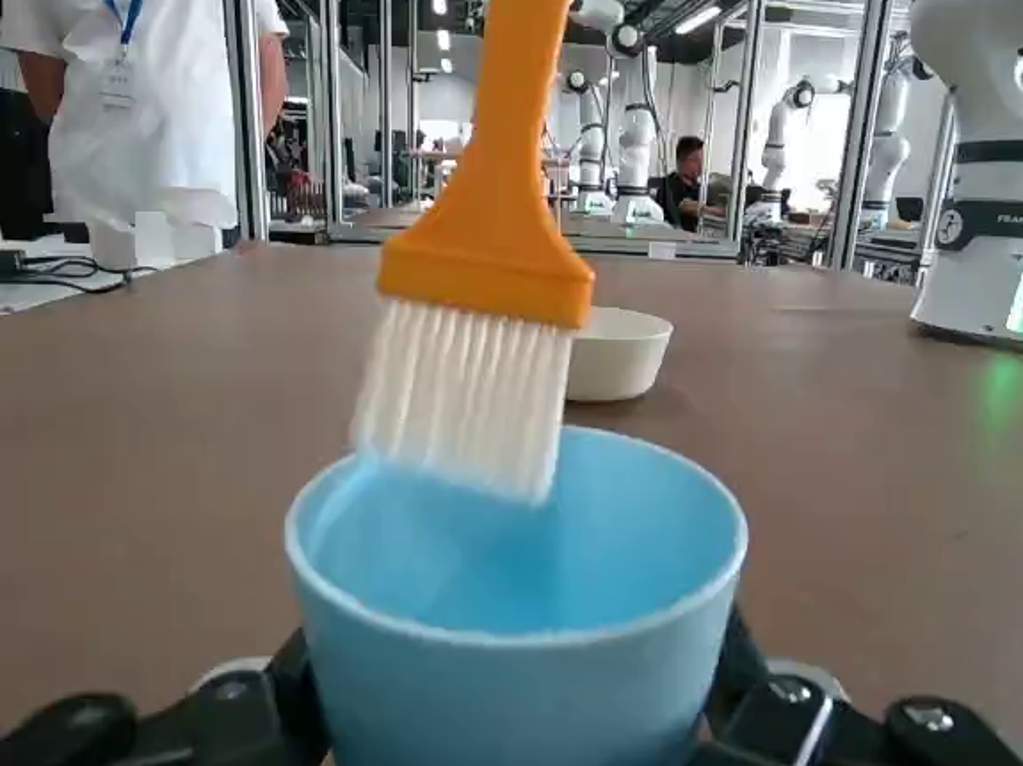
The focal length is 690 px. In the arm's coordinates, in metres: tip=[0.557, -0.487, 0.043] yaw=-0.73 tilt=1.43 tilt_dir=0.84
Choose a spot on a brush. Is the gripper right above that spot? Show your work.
Brush: at (490, 212)
Spot straight below the gripper: (535, 604)
Gap right in the image ≈ -0.009 m
Gap up in the image ≈ -0.011 m (measured parallel to the ground, though from here the point appears above the landing spot)
Image right, in the arm's axes = (cos(yaw), sin(yaw)) = (cos(-0.73), sin(-0.73)) = (0.745, -0.667)
Image up, in the arm's axes = (-sin(yaw), cos(yaw)) = (0.667, 0.745)
Move = gap right × image right + gap up × image up = -0.009 × (0.745, -0.667) + (-0.011) × (0.667, 0.745) = (-0.014, -0.002) m
New position = tip + move = (0.557, -0.487) + (-0.014, -0.002) = (0.543, -0.489) m
Distance to move = √((-0.014)² + (-0.002)²) = 0.014 m
Lined up (within 0.02 m)? 0.014 < 0.02, so yes
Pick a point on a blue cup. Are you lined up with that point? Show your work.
Blue cup: at (515, 656)
Spot straight below the gripper: (535, 604)
Gap right in the image ≈ 0.001 m
Gap up in the image ≈ -0.062 m
Image right, in the arm's axes = (cos(yaw), sin(yaw)) = (cos(-0.73), sin(-0.73)) = (0.745, -0.667)
Image up, in the arm's axes = (-sin(yaw), cos(yaw)) = (0.667, 0.745)
Move = gap right × image right + gap up × image up = 0.001 × (0.745, -0.667) + (-0.062) × (0.667, 0.745) = (-0.041, -0.047) m
New position = tip + move = (0.557, -0.487) + (-0.041, -0.047) = (0.516, -0.534) m
Distance to move = √((-0.041)² + (-0.047)²) = 0.062 m
Lined up (within 0.02 m)? 0.062 ≥ 0.02, so no
